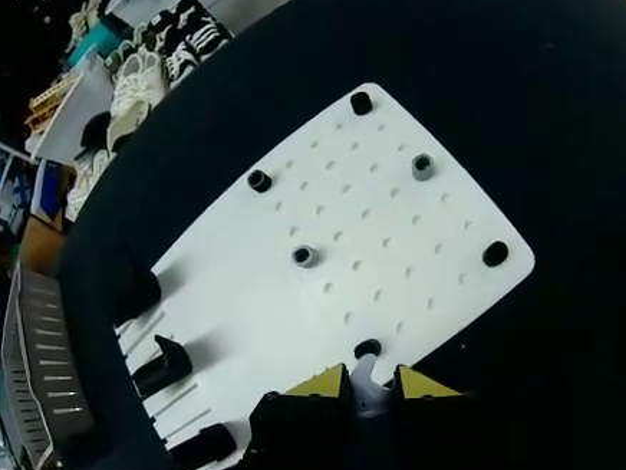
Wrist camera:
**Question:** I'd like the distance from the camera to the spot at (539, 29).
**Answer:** I'd say 15.7 centimeters.

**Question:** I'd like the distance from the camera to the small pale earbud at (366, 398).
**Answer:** I'd say 10.5 centimeters.

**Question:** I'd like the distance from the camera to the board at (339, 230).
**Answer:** I'd say 16.9 centimeters.

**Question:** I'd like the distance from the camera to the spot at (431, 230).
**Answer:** I'd say 15.0 centimeters.

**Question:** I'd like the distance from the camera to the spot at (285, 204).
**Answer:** I'd say 18.6 centimeters.

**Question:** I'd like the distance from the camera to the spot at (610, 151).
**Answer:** I'd say 12.0 centimeters.

